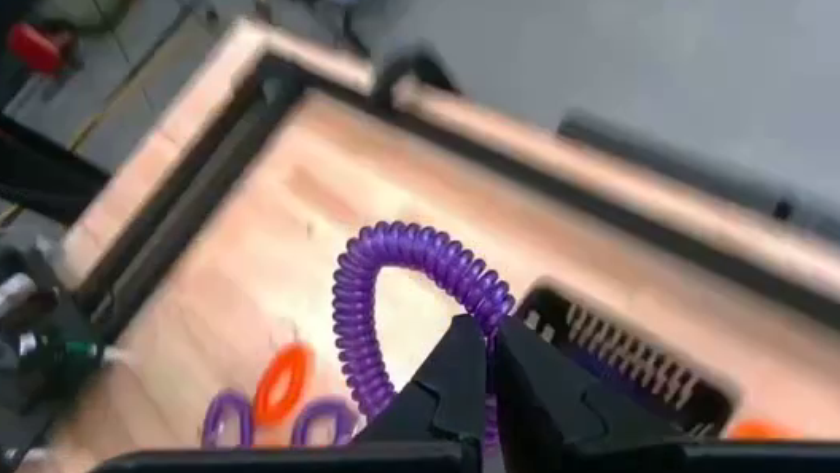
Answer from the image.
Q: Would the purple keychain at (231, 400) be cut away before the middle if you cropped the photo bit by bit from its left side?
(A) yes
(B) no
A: (A) yes
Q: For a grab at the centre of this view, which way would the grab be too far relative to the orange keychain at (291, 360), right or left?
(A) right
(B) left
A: (A) right
